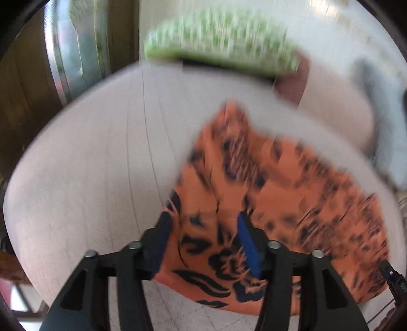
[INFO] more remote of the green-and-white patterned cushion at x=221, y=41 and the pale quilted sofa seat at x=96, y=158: green-and-white patterned cushion
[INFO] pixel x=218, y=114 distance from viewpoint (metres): 0.236
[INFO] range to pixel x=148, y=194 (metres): 0.178
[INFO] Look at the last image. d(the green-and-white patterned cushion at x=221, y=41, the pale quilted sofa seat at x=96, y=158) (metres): 0.402
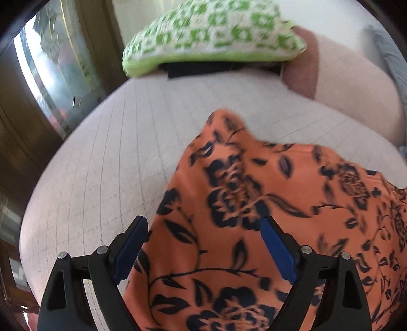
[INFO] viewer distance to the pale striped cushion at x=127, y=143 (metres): 0.246
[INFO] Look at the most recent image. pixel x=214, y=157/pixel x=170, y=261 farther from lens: pixel x=214, y=157
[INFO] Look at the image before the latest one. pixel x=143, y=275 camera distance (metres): 0.062
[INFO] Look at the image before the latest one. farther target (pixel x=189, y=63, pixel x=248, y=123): pixel x=189, y=63
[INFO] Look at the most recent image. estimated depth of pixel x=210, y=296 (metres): 0.090
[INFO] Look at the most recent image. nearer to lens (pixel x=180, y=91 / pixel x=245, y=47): pixel x=245, y=47
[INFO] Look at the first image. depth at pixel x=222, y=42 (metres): 0.302
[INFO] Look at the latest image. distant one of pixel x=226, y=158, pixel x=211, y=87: pixel x=211, y=87
